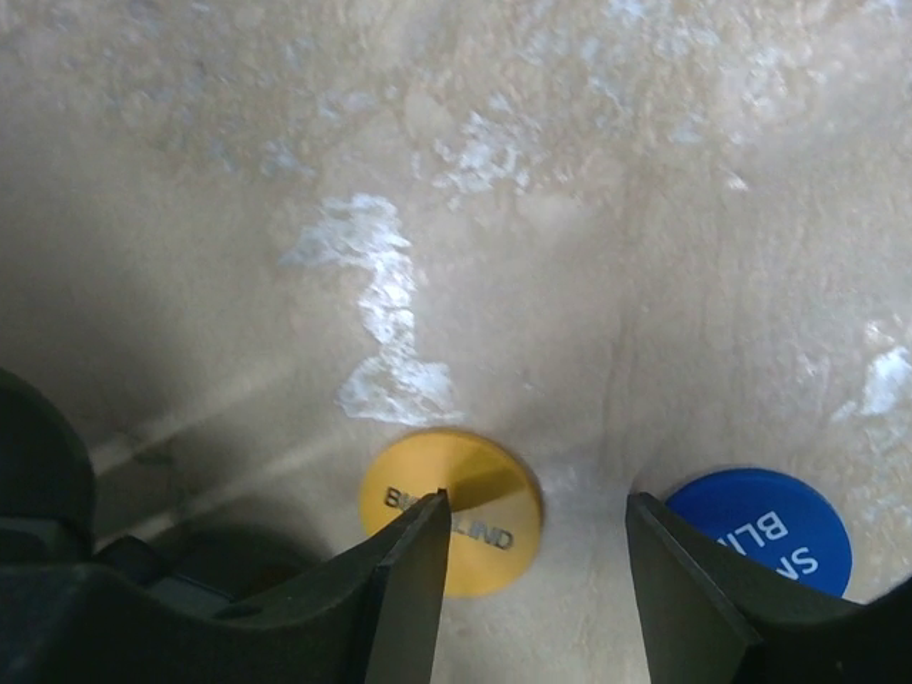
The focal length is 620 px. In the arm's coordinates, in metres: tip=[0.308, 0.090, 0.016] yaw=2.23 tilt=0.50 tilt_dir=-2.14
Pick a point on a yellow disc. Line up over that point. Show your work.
Yellow disc: at (442, 459)
Where the gripper would land: (545, 483)
Gap right in the image ≈ -0.026 m
Gap up in the image ≈ 0.006 m
Image right, in the arm's axes = (cos(yaw), sin(yaw)) = (cos(2.23), sin(2.23)) = (-0.612, 0.790)
Image up, in the arm's axes = (-sin(yaw), cos(yaw)) = (-0.790, -0.612)
Move = gap right × image right + gap up × image up = -0.026 × (-0.612, 0.790) + 0.006 × (-0.790, -0.612) = (0.011, -0.024) m
New position = tip + move = (0.308, 0.090) + (0.011, -0.024) = (0.319, 0.066) m
Distance to move = √(0.011² + (-0.024)²) = 0.026 m
Lined up before moving (within 0.02 m)? 0.026 ≥ 0.02, so no
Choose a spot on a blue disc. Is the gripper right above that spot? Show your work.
Blue disc: at (757, 509)
Where the gripper would land: (545, 483)
Gap right in the image ≈ 0.052 m
Gap up in the image ≈ -0.002 m
Image right, in the arm's axes = (cos(yaw), sin(yaw)) = (cos(2.23), sin(2.23)) = (-0.612, 0.790)
Image up, in the arm's axes = (-sin(yaw), cos(yaw)) = (-0.790, -0.612)
Move = gap right × image right + gap up × image up = 0.052 × (-0.612, 0.790) + (-0.002) × (-0.790, -0.612) = (-0.030, 0.042) m
New position = tip + move = (0.308, 0.090) + (-0.030, 0.042) = (0.278, 0.132) m
Distance to move = √((-0.030)² + 0.042²) = 0.052 m
Lined up (within 0.02 m)? 0.052 ≥ 0.02, so no
